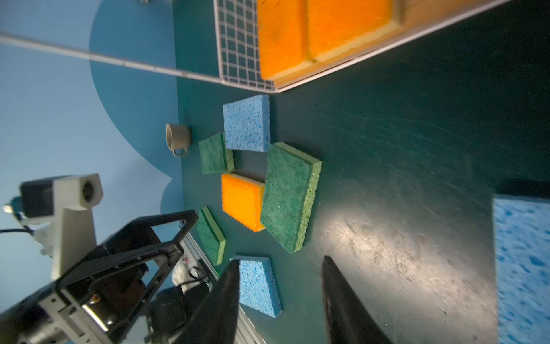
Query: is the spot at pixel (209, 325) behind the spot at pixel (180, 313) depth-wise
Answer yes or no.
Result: no
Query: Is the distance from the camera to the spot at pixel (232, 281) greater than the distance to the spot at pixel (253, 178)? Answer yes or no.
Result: no
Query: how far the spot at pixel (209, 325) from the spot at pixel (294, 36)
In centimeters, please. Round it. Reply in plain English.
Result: Straight line: 21 cm.
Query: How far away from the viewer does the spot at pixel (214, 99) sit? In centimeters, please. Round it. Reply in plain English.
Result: Looks like 41 cm.
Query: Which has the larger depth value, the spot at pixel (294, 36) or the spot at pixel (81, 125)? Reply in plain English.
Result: Probably the spot at pixel (81, 125).
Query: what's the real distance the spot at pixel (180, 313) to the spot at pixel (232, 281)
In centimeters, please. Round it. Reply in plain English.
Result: Roughly 49 cm in a straight line.
